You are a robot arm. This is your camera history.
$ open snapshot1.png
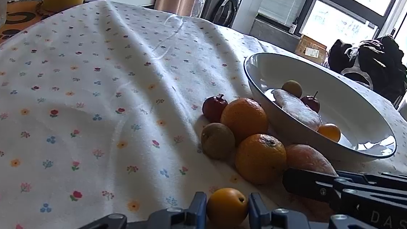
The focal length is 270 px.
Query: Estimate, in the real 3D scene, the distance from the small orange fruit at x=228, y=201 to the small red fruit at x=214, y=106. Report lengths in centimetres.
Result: 11.5 centimeters
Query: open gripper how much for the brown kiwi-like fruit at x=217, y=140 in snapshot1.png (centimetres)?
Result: 2.7 centimeters
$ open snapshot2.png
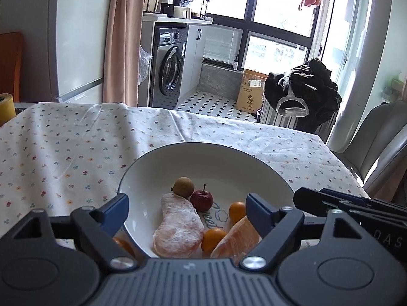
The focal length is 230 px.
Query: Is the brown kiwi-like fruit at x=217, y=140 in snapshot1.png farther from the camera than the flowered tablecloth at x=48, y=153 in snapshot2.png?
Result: no
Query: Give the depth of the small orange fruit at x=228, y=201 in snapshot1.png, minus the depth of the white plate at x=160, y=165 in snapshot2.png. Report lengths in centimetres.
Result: -13.9 centimeters
